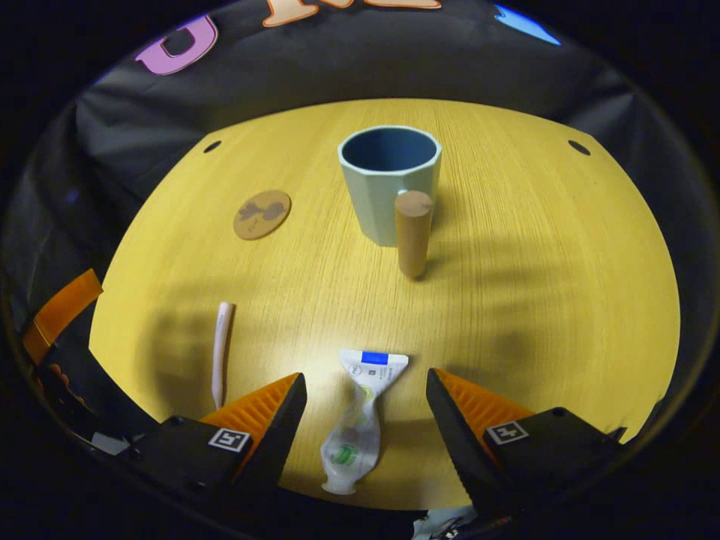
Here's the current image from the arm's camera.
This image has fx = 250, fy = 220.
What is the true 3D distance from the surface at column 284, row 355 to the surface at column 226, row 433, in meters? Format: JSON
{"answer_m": 0.138}
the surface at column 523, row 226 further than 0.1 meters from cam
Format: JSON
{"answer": true}
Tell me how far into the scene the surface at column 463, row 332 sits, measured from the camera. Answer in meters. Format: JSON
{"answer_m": 0.184}
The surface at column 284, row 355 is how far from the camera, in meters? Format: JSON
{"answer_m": 0.199}
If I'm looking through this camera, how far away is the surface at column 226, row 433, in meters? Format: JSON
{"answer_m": 0.063}
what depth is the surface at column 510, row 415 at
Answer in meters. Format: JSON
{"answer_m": 0.074}
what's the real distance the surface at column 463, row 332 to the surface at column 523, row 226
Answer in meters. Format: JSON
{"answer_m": 0.154}
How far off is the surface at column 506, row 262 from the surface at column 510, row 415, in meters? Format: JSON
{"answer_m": 0.173}
